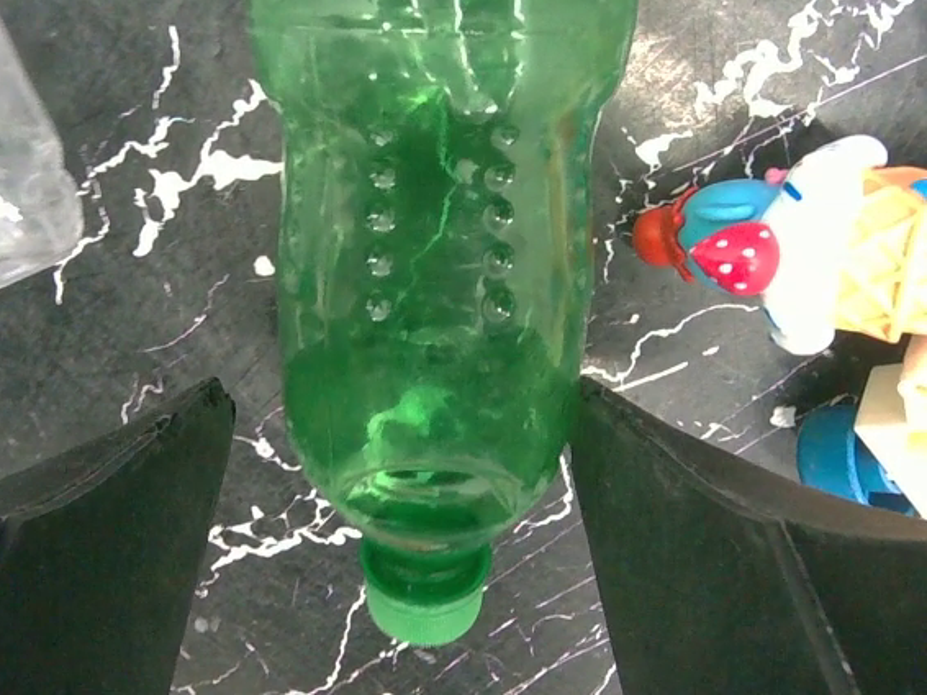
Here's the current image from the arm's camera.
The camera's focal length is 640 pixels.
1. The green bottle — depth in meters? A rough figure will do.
0.09
